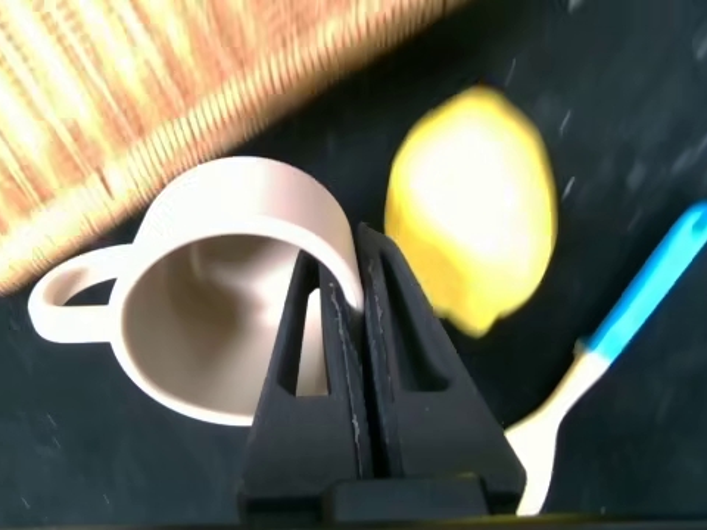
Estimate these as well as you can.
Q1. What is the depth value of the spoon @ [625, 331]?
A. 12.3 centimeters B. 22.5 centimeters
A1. B. 22.5 centimeters

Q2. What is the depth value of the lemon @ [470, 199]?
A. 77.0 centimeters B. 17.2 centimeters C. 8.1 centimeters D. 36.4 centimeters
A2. B. 17.2 centimeters

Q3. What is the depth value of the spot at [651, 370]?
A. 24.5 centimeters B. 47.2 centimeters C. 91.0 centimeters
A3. A. 24.5 centimeters

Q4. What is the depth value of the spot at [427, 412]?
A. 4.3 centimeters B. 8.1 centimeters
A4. B. 8.1 centimeters

